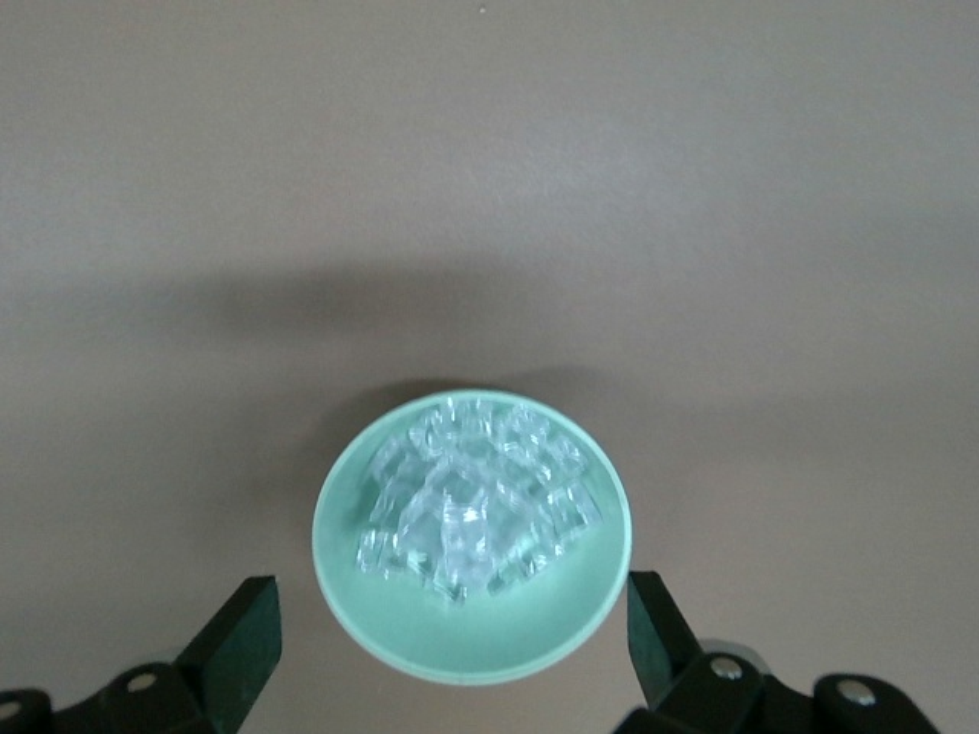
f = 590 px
Input: Work out how far the pale green bowl is from the camera's viewpoint.
1. 0.112 metres
2. 0.274 metres
3. 0.175 metres
4. 0.072 metres
Output: 2. 0.274 metres
Input: Please work out how wide the pale green bowl is.
1. 0.285 metres
2. 0.062 metres
3. 0.133 metres
Output: 3. 0.133 metres
